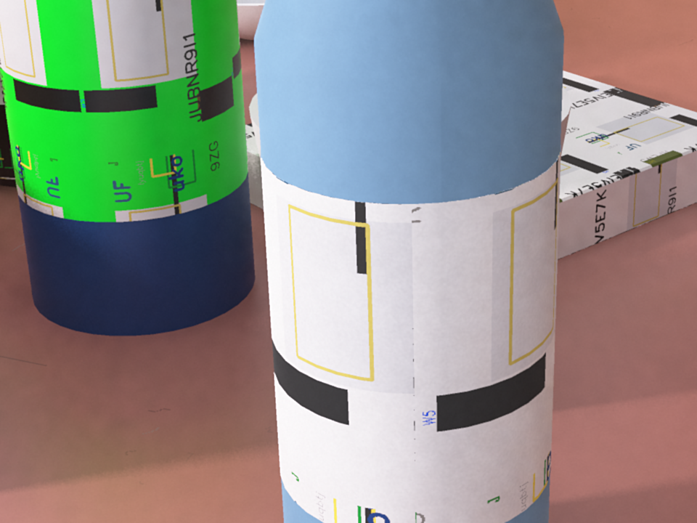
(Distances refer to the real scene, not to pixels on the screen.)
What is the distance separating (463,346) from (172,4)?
189mm

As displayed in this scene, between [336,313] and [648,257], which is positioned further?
[648,257]

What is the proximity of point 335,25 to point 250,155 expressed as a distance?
0.294 meters

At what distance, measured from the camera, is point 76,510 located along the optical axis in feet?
1.253

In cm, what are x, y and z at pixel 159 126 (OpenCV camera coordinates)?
(-5.7, -4.1, 44.1)

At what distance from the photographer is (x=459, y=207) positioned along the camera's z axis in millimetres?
268

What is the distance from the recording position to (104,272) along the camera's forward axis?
0.459 metres

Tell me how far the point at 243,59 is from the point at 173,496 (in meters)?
0.378

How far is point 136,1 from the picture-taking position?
423 mm

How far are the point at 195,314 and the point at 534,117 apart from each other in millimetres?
223

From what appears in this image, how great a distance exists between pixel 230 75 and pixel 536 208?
0.198 meters

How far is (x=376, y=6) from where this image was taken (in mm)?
256

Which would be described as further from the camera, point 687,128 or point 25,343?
point 687,128

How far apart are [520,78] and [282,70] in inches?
1.70

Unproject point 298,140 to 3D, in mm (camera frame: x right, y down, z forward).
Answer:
(-9, -22, 271)

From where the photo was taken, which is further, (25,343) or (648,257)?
(648,257)

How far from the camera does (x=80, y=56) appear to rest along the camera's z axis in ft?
1.405

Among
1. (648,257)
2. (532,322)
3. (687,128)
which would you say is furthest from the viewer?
(687,128)

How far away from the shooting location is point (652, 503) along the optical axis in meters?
0.376

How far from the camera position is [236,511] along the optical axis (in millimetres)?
379

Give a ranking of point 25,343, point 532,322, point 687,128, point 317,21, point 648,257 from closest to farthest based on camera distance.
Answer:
point 317,21, point 532,322, point 25,343, point 648,257, point 687,128

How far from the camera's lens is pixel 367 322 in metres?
0.279

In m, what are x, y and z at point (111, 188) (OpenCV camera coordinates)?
(-0.072, -0.022, 0.446)
